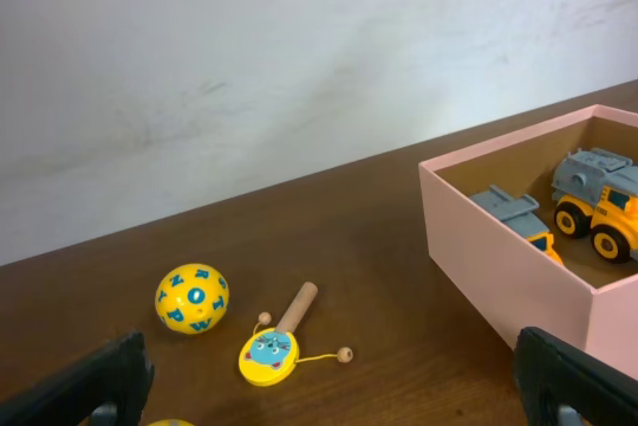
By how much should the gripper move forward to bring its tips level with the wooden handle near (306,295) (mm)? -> The forward offset of the wooden handle near (306,295) from the gripper's fingertips along the gripper's pointing direction is 216 millimeters.
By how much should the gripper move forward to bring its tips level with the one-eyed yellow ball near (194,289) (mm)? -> The forward offset of the one-eyed yellow ball near (194,289) from the gripper's fingertips along the gripper's pointing direction is 198 millimeters.
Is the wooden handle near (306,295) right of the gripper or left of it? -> The lateral correction needed for the wooden handle near (306,295) is to the left.
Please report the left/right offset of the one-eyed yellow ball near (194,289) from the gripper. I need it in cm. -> With respect to the gripper tips, the lateral displacement of the one-eyed yellow ball near (194,289) is 12.2 centimeters to the left.
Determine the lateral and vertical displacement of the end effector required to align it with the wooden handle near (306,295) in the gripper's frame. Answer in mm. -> In the tool frame, pointing the fingers straight at the wooden handle near (306,295) calls for a shift of 27 millimeters to the left and 152 millimeters down.
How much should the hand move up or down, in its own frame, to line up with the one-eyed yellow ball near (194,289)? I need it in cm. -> The up/down offset of the one-eyed yellow ball near (194,289) from the tool axis, in the tool frame, is 13.2 centimeters down.
